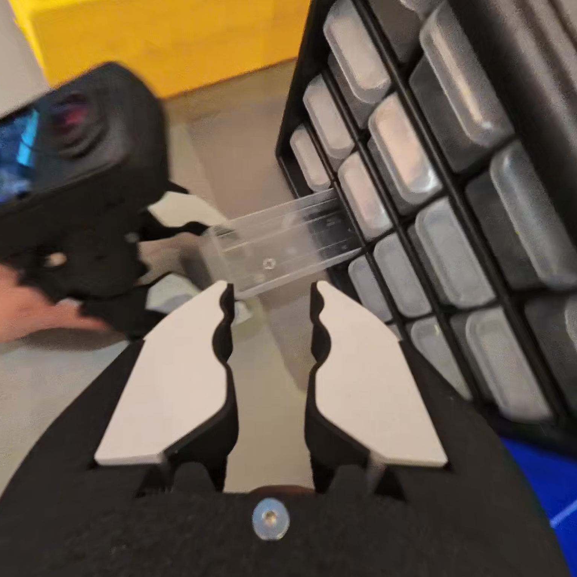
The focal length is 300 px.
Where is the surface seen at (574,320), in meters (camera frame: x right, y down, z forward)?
(0.101, 0.012, 0.114)

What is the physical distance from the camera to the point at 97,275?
0.495ft

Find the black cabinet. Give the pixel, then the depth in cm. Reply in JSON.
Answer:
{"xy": [308, 75], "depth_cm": 21.7}

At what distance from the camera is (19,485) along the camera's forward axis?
52mm

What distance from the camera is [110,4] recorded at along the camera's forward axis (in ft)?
0.679

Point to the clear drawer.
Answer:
(277, 248)

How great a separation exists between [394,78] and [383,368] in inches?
5.99

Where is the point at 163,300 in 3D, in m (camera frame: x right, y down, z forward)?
(-0.076, 0.008, 0.180)

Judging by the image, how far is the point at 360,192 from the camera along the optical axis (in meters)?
0.212

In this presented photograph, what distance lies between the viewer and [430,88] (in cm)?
14.9

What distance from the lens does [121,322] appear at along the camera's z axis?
0.157 m

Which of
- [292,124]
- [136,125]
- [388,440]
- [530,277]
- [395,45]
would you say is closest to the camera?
[388,440]

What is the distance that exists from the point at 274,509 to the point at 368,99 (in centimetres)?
19.3

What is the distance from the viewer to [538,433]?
0.464 feet

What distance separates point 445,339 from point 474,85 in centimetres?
13.3

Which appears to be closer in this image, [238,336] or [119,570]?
[119,570]

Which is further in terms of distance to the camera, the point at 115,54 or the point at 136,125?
the point at 115,54

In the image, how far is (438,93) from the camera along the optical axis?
147mm

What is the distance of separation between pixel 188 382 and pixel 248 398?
203 millimetres
